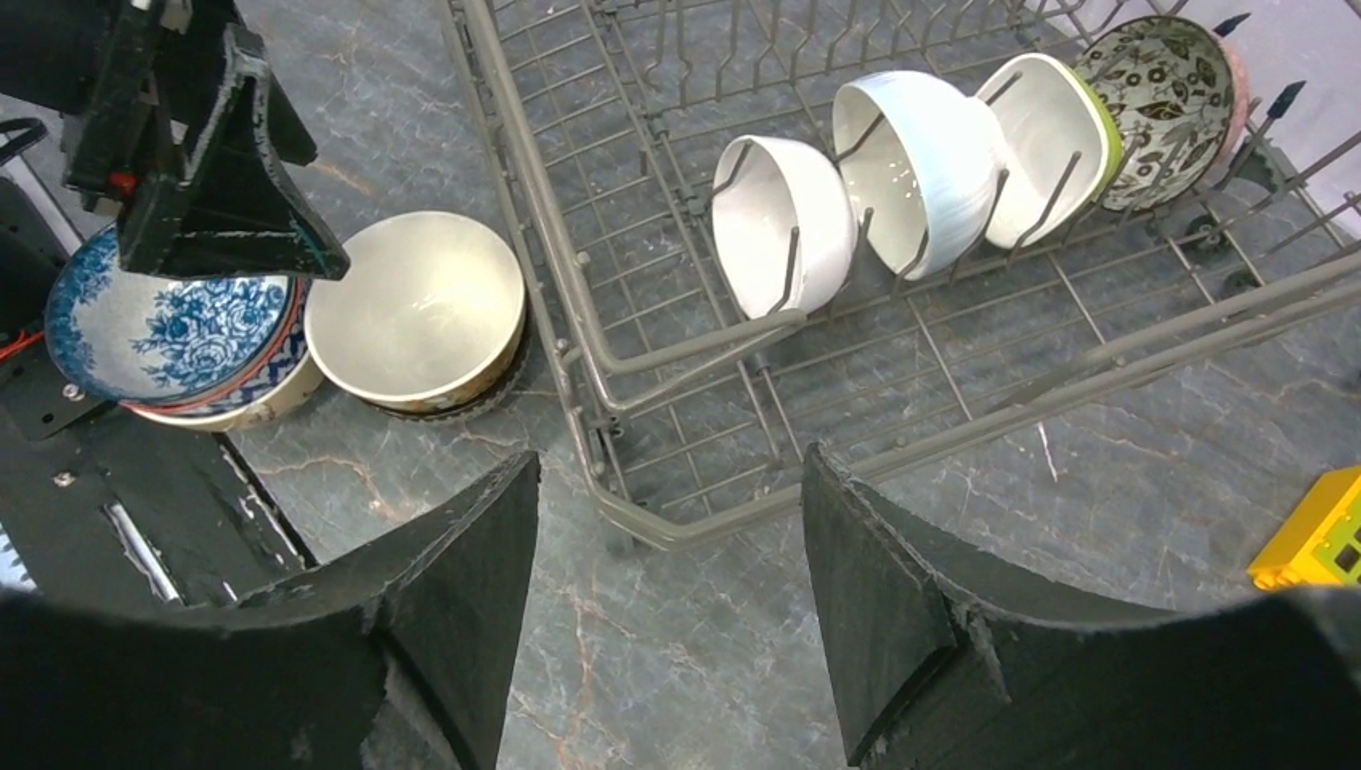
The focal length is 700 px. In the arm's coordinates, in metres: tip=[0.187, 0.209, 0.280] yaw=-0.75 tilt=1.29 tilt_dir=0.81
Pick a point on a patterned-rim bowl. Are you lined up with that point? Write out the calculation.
Patterned-rim bowl: pixel (286, 353)
Where the gripper would land if it went straight down: (652, 602)
Error right in the picture ≈ -0.194 m
Error up in the picture ≈ 0.114 m
Picture right, in the arm's axes = (cos(yaw), sin(yaw)) = (cos(-0.75), sin(-0.75)) = (0.732, -0.682)
Picture up, in the arm's axes = (-sin(yaw), cos(yaw)) = (0.682, 0.732)
Move = error right × picture right + error up × picture up = -0.194 × (0.732, -0.682) + 0.114 × (0.682, 0.732) = (-0.064, 0.216) m
Target = tip + move = (0.187, 0.209) + (-0.064, 0.216) = (0.123, 0.425) m
Distance to move = √((-0.064)² + 0.216²) = 0.225 m
Lined up (within 0.02 m)? 0.225 ≥ 0.02, so no
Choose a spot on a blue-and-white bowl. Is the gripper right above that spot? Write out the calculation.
Blue-and-white bowl: pixel (153, 337)
Where the gripper would land if it went straight down: (652, 602)
Error right in the picture ≈ -0.281 m
Error up in the picture ≈ 0.131 m
Picture right, in the arm's axes = (cos(yaw), sin(yaw)) = (cos(-0.75), sin(-0.75)) = (0.732, -0.682)
Picture up, in the arm's axes = (-sin(yaw), cos(yaw)) = (0.682, 0.732)
Move = error right × picture right + error up × picture up = -0.281 × (0.732, -0.682) + 0.131 × (0.682, 0.732) = (-0.116, 0.288) m
Target = tip + move = (0.187, 0.209) + (-0.116, 0.288) = (0.071, 0.497) m
Distance to move = √((-0.116)² + 0.288²) = 0.310 m
Lined up (within 0.02 m)? 0.310 ≥ 0.02, so no
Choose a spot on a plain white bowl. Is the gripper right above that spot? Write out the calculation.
Plain white bowl: pixel (758, 201)
Where the gripper would land if it went straight down: (652, 602)
Error right in the picture ≈ 0.060 m
Error up in the picture ≈ 0.226 m
Picture right, in the arm's axes = (cos(yaw), sin(yaw)) = (cos(-0.75), sin(-0.75)) = (0.732, -0.682)
Picture up, in the arm's axes = (-sin(yaw), cos(yaw)) = (0.682, 0.732)
Move = error right × picture right + error up × picture up = 0.060 × (0.732, -0.682) + 0.226 × (0.682, 0.732) = (0.198, 0.125) m
Target = tip + move = (0.187, 0.209) + (0.198, 0.125) = (0.385, 0.334) m
Distance to move = √(0.198² + 0.125²) = 0.234 m
Lined up (within 0.02 m)? 0.234 ≥ 0.02, so no
